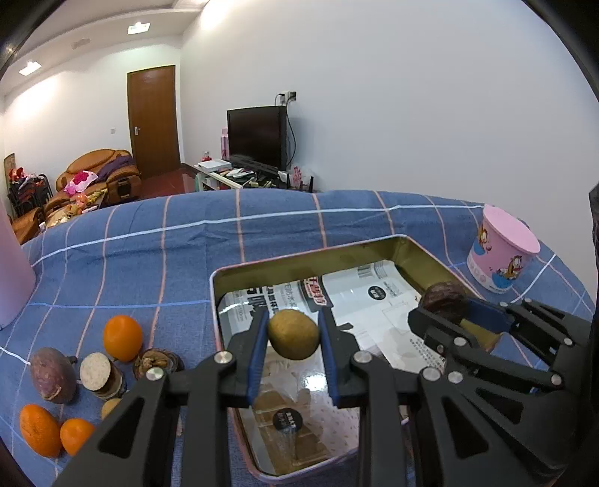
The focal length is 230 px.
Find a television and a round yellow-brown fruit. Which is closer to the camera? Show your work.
Television: pixel (257, 129), depth ≈ 145.5 cm
Round yellow-brown fruit: pixel (294, 337), depth ≈ 9.9 cm
Depths: 9.9 < 145.5
Closer to the camera: round yellow-brown fruit
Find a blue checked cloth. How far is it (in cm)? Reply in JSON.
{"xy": [144, 261], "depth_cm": 21.9}
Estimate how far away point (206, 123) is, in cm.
240.2
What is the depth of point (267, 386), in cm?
14.0
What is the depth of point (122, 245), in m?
0.22
